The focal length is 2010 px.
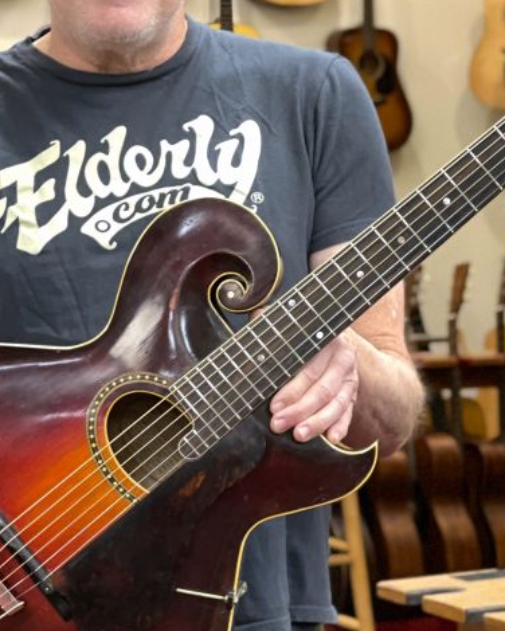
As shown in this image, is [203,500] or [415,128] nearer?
[203,500]

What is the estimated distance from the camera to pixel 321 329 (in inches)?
66.5

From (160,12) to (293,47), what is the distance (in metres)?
0.20

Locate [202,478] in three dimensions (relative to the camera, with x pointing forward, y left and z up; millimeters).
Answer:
(1731, 43, -140)

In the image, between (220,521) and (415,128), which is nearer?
(220,521)

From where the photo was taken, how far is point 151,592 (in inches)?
68.8

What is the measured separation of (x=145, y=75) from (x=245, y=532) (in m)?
0.44

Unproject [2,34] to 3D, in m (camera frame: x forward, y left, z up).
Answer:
(7.01, 0.88, 0.98)

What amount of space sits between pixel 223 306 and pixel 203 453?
0.13 metres

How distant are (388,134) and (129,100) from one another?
217 inches

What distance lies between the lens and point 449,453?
6.35 metres

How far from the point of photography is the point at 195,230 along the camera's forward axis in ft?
5.62

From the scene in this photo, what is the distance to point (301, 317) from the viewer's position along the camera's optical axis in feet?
5.54

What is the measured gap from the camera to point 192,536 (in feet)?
5.73

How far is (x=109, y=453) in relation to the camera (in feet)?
5.70

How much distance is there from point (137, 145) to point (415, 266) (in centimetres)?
29

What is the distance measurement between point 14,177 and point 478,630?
1848mm

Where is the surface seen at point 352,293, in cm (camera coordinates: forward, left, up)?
(169, -8, 2)

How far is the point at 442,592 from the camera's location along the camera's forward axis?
3466 mm

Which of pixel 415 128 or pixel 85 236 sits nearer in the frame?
pixel 85 236

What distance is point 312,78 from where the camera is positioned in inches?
75.2
